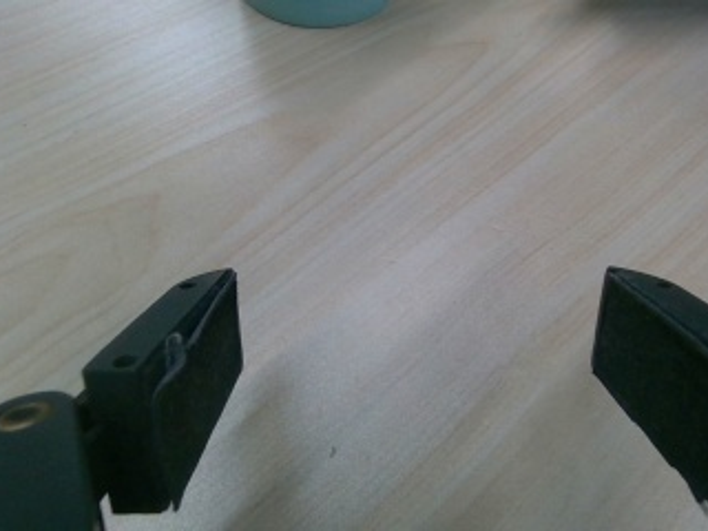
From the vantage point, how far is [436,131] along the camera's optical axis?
0.535 feet

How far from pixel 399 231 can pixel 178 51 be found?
109 mm

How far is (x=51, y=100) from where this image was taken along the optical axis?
16.7cm

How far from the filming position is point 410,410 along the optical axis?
0.123m

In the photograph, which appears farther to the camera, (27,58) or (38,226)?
(27,58)

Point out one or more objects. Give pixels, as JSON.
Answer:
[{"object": "mug", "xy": [317, 12]}]

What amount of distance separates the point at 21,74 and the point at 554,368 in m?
0.201

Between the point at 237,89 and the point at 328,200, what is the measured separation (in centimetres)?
5.7

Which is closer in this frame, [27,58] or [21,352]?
[21,352]

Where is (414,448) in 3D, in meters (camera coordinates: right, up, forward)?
(0.015, -0.045, 0.119)

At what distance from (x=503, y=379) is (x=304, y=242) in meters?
0.068

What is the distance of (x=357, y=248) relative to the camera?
0.470ft

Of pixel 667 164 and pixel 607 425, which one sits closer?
pixel 607 425

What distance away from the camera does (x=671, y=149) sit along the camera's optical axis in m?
0.160

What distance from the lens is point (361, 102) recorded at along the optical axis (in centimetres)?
16.9

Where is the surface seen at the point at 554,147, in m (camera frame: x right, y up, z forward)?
(0.068, 0.040, 0.160)

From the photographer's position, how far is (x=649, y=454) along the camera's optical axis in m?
0.118

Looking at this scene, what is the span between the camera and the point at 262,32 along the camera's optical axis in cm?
18.4
